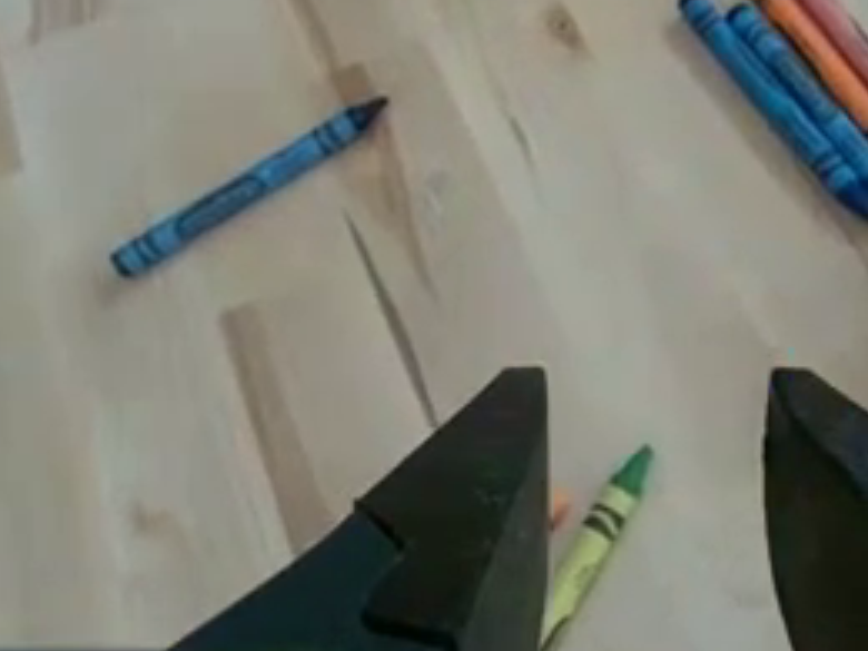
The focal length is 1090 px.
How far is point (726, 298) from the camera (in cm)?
28.8
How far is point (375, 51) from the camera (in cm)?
34.2
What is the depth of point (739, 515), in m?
0.261
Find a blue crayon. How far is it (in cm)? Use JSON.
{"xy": [348, 125], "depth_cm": 32.4}
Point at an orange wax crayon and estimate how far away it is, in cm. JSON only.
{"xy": [776, 5], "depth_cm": 32.2}
